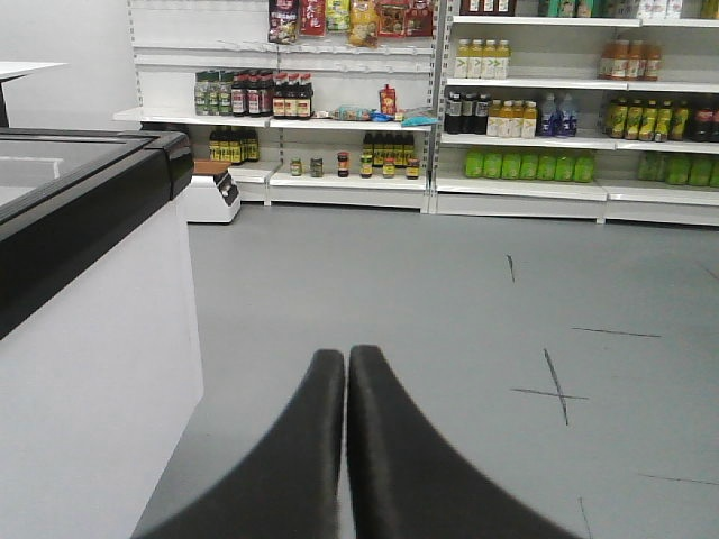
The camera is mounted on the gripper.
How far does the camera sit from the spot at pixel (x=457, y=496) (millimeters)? around 66 millimeters
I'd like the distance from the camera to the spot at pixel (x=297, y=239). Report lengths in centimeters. around 273.9 centimeters
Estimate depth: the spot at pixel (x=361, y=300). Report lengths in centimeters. around 215.9 centimeters
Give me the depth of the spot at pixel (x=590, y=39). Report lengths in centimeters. around 305.7 centimeters
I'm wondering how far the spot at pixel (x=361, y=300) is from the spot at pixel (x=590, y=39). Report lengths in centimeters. around 206.4 centimeters
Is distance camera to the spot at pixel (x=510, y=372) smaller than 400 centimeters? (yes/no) yes
